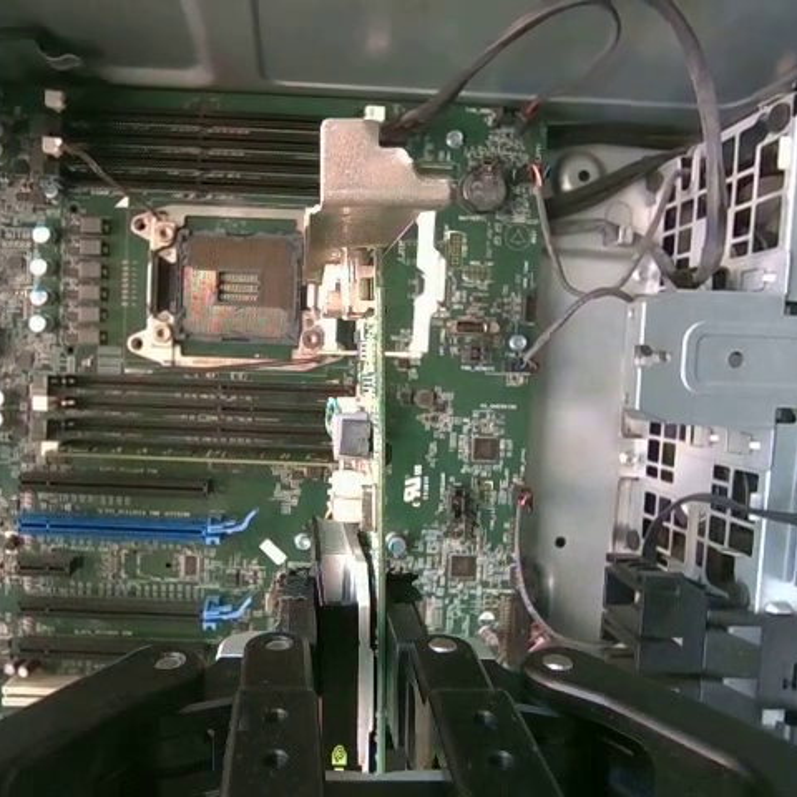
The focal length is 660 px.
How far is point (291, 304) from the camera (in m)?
0.309
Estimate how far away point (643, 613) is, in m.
0.248
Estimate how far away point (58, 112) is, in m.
0.290
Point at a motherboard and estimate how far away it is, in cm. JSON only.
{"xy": [163, 399], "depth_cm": 31.0}
